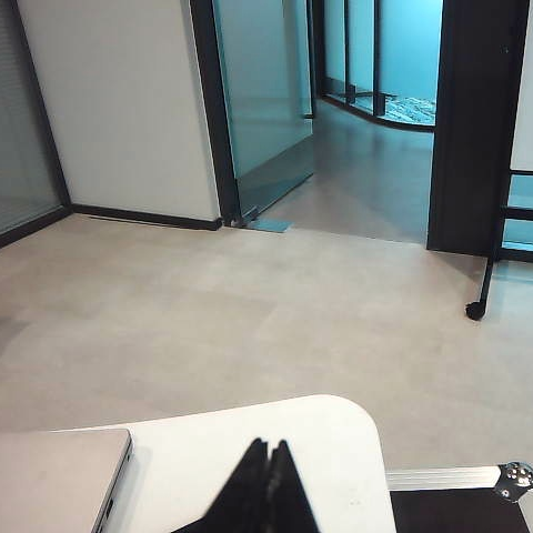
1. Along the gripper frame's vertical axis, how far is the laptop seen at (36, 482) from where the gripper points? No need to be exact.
You'd move 24 cm down.
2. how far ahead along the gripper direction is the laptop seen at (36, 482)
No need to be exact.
About 16 cm.
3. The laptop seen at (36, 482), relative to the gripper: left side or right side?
Left, that's it.
